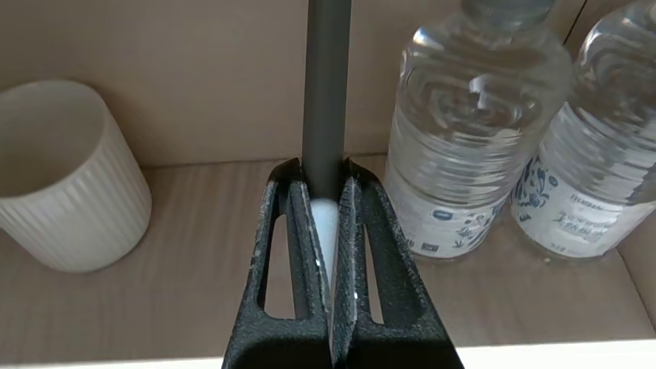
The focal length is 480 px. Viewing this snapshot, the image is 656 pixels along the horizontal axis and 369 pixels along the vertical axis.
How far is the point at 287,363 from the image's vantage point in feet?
0.245

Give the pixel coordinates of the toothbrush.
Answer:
[327,58]

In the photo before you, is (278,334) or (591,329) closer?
(278,334)

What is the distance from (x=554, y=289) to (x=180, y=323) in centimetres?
23.3

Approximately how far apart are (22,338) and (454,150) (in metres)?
0.302

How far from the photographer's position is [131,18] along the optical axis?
0.280m

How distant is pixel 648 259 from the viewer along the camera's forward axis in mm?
288

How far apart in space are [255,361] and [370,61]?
0.246m

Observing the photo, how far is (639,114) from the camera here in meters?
0.213

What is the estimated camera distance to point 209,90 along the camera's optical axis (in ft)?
1.077

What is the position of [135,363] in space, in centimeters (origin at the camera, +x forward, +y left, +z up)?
(28.8, 12.2, -11.4)

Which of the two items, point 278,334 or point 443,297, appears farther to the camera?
point 443,297

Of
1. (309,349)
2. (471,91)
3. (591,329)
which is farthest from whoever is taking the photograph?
(591,329)

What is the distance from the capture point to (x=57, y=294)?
32.0 centimetres

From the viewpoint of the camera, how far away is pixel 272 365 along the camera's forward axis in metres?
0.074

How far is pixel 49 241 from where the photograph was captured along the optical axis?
282 mm

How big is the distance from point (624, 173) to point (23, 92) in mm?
353

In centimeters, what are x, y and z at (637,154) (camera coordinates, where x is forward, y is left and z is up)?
(22.3, -13.5, 1.3)
